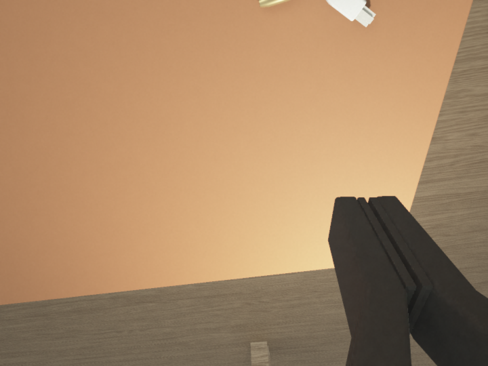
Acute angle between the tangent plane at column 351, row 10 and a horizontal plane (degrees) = 0
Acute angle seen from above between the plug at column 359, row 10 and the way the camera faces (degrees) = 57
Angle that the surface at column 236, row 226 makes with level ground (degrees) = 0
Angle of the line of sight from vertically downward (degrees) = 40
